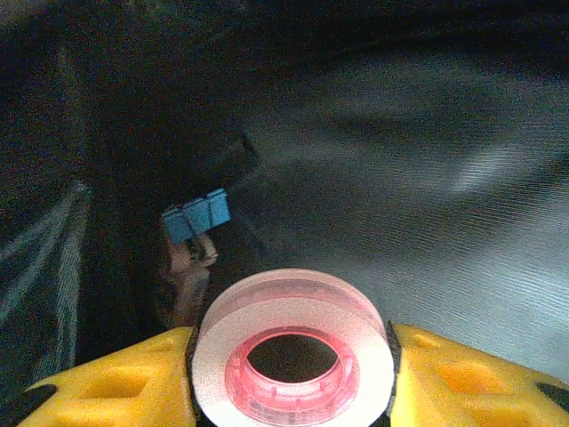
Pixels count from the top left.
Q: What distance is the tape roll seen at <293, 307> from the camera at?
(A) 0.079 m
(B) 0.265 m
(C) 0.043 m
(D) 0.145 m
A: A
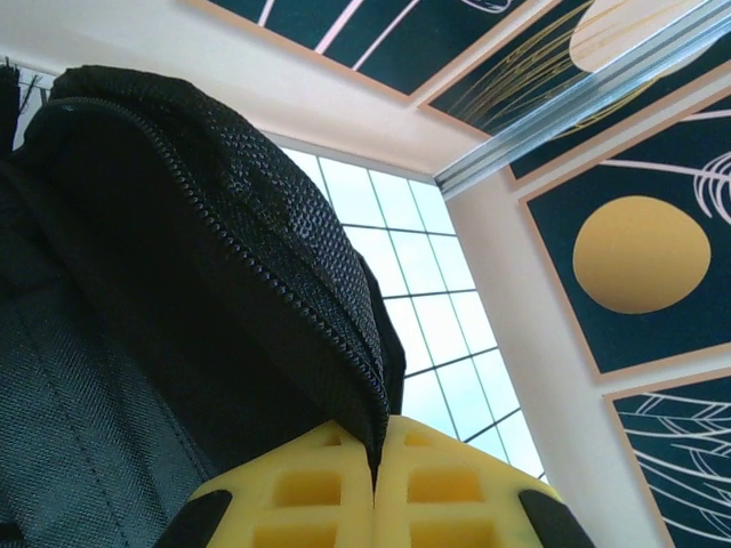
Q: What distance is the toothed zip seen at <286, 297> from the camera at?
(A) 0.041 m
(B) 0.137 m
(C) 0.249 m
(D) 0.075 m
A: D
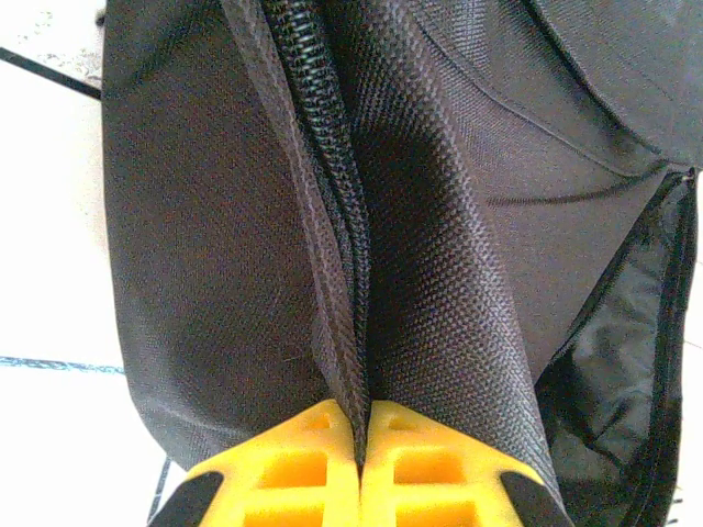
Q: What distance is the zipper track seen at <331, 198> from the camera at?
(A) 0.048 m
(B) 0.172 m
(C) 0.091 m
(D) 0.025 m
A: C
